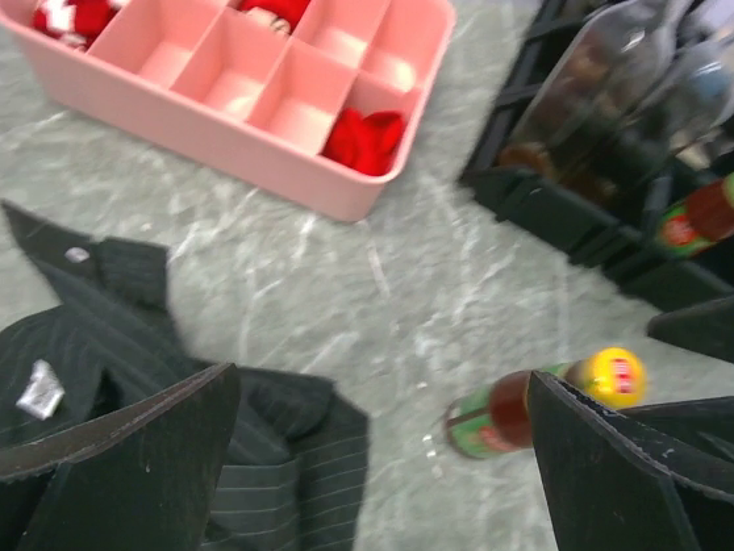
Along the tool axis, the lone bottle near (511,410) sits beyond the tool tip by 3 inches.
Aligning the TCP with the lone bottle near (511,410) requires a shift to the right.
